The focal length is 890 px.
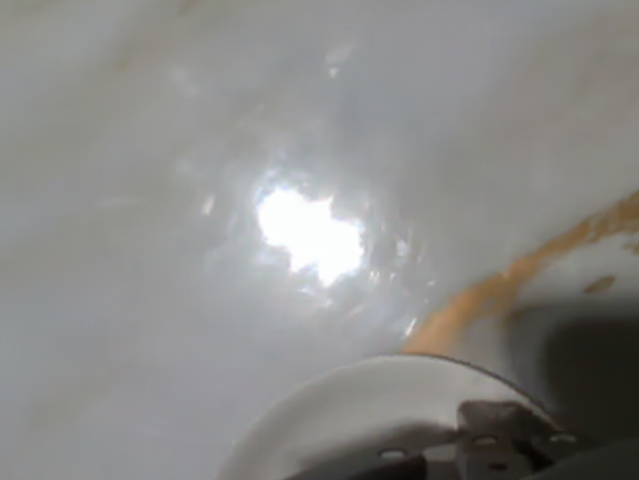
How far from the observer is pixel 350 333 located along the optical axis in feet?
0.757

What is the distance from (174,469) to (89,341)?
0.040 metres

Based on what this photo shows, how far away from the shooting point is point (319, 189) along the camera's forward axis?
0.233 meters

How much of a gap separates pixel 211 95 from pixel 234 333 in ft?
0.208

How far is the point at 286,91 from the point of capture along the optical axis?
23.6cm

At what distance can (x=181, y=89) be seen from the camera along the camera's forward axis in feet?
0.782

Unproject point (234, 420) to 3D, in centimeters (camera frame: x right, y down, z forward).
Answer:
(-2.2, 4.7, 23.3)

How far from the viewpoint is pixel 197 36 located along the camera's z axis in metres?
0.239

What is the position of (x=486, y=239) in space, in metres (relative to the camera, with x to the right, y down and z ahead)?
(0.043, 0.000, 0.228)

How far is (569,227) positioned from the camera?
226 mm

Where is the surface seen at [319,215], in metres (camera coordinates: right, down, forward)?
(0.000, -0.006, 0.233)

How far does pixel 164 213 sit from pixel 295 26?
0.061 metres

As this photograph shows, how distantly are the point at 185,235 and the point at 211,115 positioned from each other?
33mm

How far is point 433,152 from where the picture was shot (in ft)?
0.757

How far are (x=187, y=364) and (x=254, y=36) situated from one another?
8.9 centimetres

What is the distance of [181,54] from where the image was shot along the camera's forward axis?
239 mm

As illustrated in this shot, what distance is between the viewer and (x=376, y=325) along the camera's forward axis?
0.755 feet

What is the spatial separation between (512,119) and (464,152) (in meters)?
0.015
